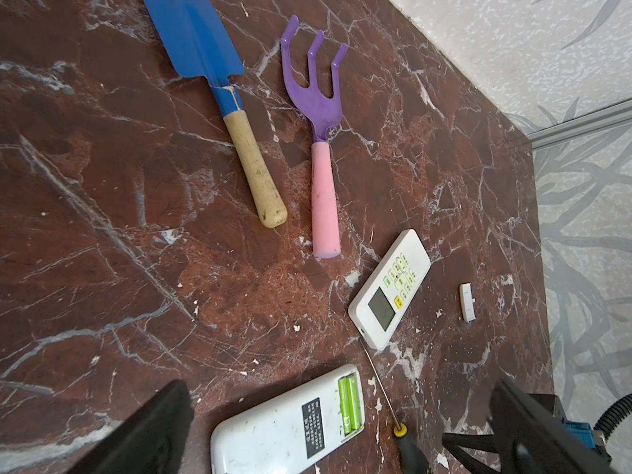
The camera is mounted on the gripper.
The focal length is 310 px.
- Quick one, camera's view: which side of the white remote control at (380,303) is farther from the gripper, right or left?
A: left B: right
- B
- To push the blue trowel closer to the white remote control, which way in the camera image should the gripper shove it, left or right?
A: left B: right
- B
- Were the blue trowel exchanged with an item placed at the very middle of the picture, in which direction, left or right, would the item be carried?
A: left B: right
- A
